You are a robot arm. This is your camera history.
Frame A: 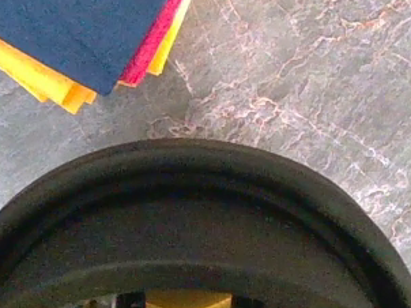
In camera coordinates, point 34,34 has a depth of 0.114 meters.
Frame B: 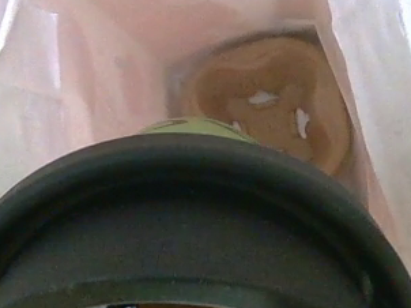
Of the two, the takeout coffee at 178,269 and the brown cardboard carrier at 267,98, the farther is the brown cardboard carrier.
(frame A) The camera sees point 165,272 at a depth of 0.069 meters.
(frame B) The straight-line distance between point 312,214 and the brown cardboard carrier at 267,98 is 0.292 meters.
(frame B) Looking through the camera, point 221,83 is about 0.366 meters away.
